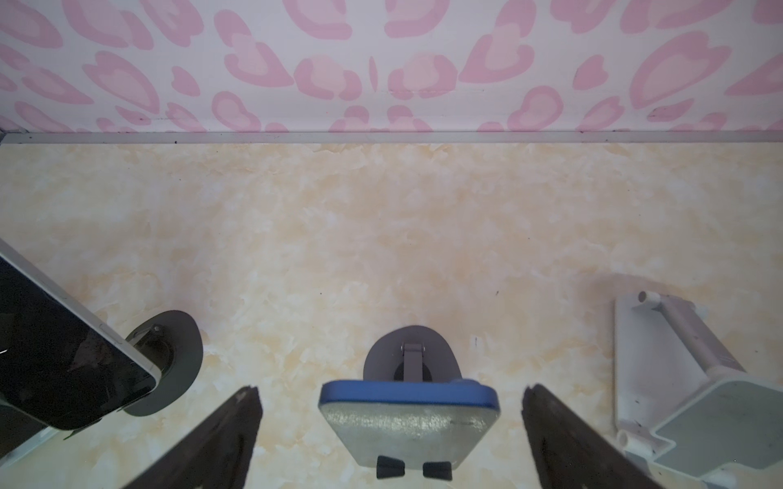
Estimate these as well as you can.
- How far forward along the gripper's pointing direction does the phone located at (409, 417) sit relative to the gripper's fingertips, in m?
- 0.007 meters.
